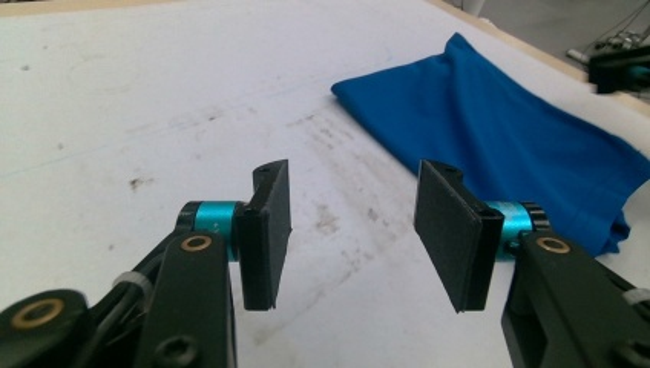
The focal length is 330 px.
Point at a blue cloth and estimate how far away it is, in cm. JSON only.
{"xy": [443, 109], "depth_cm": 30.4}
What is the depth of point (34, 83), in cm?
24.3
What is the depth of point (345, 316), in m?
0.17
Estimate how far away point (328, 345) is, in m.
0.16
